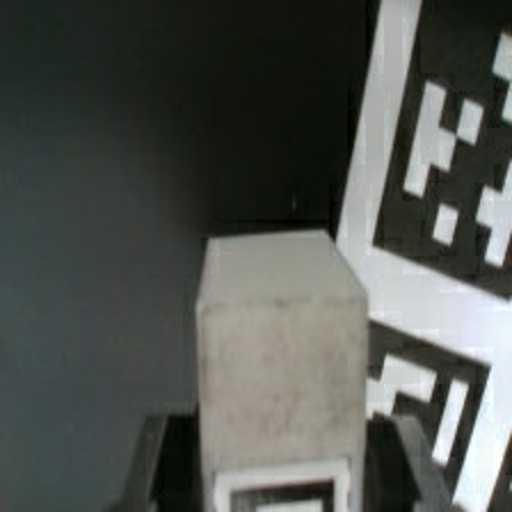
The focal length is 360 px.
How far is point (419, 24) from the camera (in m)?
0.100
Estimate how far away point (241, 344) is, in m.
0.063
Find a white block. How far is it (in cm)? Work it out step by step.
Location: (284, 332)
Edges: (200, 372), (365, 369)
Apparent size = sqrt((365 - 200)^2 + (372 - 369)^2) = 165 px
True size ≈ 2.9 cm
Depth = focal length * true size / apparent size = 360 * 2.9 / 165 = 6.3 cm
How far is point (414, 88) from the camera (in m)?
0.104
